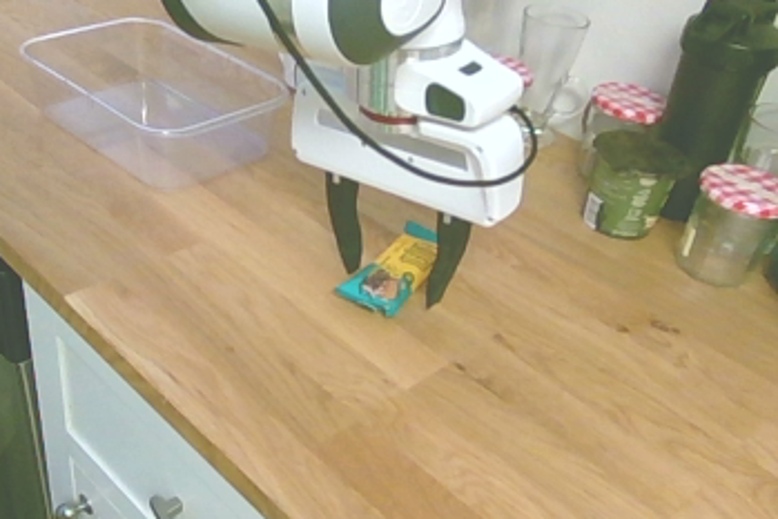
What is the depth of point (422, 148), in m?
0.64
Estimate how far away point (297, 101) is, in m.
0.70
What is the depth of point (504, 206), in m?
0.62
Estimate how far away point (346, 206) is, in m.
0.73
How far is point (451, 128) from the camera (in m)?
0.60
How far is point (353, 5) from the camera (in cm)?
49.0
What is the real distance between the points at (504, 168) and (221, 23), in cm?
21.9
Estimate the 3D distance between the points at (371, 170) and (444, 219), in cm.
7.1
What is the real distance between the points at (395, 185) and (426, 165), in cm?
3.7
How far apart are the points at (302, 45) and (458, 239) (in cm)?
22.4
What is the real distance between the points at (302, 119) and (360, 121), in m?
0.06
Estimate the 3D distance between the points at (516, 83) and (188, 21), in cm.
23.0
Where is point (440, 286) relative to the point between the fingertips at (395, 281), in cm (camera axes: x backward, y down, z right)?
4.6, 0.5, 3.2
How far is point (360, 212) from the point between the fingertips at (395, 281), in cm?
6.7
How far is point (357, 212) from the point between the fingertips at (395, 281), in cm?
6.9
